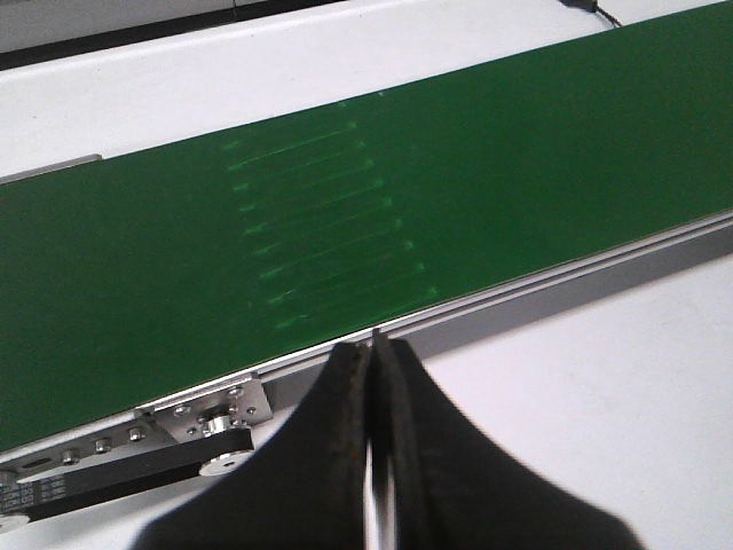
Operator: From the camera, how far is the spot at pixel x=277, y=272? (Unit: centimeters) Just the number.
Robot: 28.8
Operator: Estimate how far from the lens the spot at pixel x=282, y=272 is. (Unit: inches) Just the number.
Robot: 11.3
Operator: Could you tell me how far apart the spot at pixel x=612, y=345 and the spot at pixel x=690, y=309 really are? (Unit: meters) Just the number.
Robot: 0.058
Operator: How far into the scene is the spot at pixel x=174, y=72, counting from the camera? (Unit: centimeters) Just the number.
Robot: 46.2
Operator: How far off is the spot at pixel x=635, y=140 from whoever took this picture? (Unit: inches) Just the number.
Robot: 13.1
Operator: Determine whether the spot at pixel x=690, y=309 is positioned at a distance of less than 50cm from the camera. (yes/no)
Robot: yes
